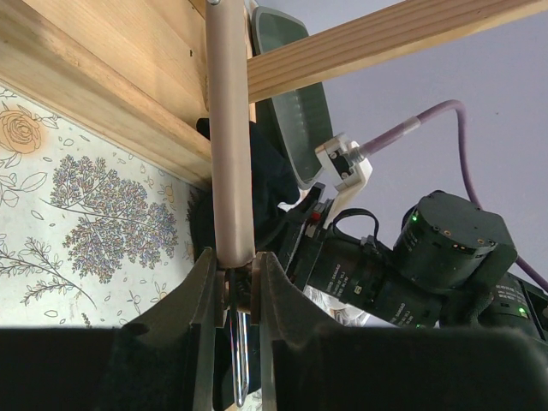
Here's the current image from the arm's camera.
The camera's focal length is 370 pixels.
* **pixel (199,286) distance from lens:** 10 centimetres
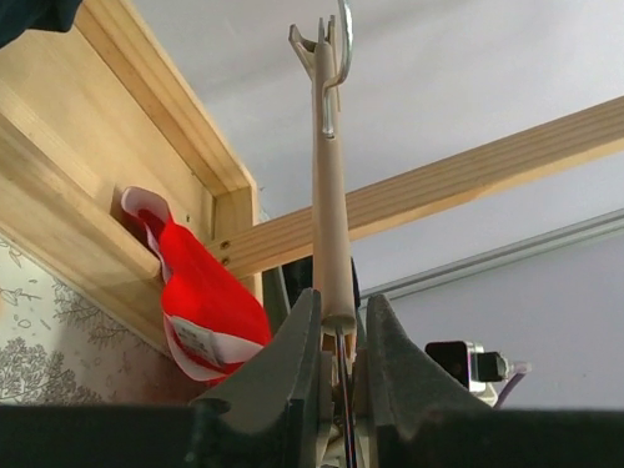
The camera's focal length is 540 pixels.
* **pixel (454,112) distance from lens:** 73 centimetres
